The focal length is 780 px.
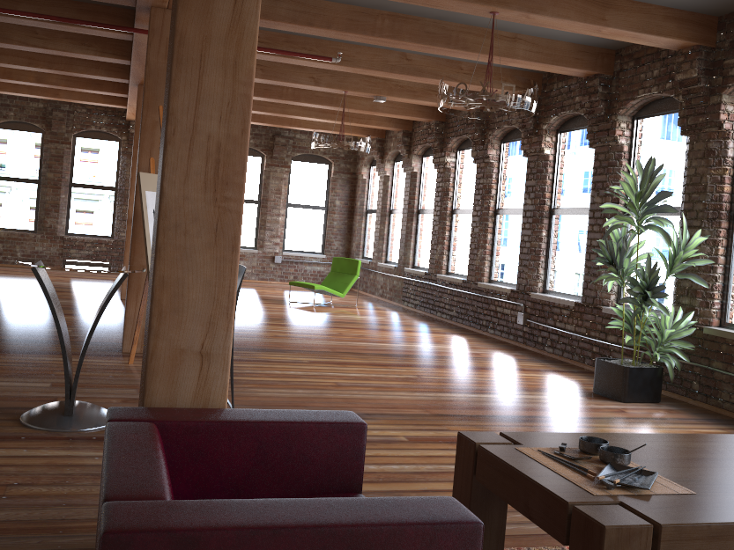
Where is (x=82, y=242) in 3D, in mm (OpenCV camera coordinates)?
(-5673, -649, 15397)

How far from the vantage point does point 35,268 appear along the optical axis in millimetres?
4294

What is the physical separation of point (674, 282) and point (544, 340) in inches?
87.3

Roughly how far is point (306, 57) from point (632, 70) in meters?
3.33

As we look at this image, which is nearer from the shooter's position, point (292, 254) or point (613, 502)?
point (613, 502)

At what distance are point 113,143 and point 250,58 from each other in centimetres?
1387

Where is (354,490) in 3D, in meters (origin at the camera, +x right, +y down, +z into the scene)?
(-0.04, 0.74, 2.70)

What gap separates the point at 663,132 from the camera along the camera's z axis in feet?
25.5

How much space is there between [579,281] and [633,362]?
214 cm

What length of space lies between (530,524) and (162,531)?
7.69 feet

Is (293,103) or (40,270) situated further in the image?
(293,103)

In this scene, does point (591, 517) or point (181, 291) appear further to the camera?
point (181, 291)

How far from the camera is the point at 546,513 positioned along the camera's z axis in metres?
2.30

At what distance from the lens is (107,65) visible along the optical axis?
35.3 feet

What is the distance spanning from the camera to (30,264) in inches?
166

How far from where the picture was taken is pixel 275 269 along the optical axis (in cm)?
1663

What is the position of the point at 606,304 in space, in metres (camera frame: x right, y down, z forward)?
(2.51, 0.30, 8.29)

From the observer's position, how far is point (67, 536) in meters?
2.98

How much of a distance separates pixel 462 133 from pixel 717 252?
5510mm

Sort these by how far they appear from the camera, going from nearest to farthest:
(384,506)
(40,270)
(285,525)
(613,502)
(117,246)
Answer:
(285,525)
(384,506)
(613,502)
(40,270)
(117,246)

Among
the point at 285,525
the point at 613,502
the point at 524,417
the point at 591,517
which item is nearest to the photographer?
the point at 285,525

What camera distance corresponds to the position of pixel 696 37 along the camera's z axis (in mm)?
6746

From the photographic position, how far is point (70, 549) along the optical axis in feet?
9.43
